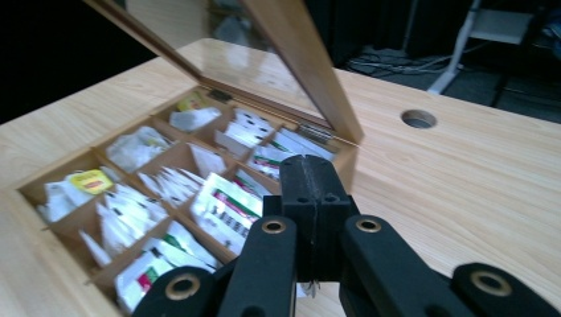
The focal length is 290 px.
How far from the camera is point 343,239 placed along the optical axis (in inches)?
2.87

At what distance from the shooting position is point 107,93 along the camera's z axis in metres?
0.53

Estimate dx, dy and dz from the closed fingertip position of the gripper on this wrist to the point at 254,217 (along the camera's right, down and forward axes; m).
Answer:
(-0.027, 0.037, 0.098)

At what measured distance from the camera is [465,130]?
15.58 inches

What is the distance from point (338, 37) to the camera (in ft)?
6.29

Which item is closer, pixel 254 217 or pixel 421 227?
pixel 254 217

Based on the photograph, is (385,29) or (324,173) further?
(385,29)

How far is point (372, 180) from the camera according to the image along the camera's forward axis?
1.103ft

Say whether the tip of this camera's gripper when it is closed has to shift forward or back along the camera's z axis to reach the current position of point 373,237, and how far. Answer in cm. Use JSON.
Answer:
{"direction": "back", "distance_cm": 4.5}

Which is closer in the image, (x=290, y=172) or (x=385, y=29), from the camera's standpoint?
(x=290, y=172)

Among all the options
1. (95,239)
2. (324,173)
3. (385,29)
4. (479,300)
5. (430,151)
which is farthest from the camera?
(385,29)

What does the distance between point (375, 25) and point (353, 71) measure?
1.763 ft

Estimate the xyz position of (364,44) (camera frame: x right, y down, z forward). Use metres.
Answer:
(0.661, -0.894, 2.242)

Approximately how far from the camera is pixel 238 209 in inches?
8.60

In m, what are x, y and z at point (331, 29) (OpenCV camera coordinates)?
(0.330, -0.827, 1.841)

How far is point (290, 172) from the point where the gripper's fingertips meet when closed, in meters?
0.009

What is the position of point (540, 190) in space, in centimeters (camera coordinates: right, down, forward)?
(28.4, 3.6, 31.1)

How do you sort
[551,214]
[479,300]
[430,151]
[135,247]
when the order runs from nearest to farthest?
[479,300] → [135,247] → [551,214] → [430,151]

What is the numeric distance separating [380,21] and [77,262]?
2.36m

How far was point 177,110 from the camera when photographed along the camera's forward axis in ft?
1.15

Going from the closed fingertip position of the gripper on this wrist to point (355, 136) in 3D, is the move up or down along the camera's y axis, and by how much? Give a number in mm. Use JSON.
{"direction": "up", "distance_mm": 26}

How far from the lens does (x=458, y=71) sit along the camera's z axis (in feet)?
5.93

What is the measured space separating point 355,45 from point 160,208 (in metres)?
2.19

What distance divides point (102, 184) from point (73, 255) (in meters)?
0.08

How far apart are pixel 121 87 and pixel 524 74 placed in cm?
219.9

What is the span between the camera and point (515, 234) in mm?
274

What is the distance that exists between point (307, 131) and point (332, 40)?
1.80 metres
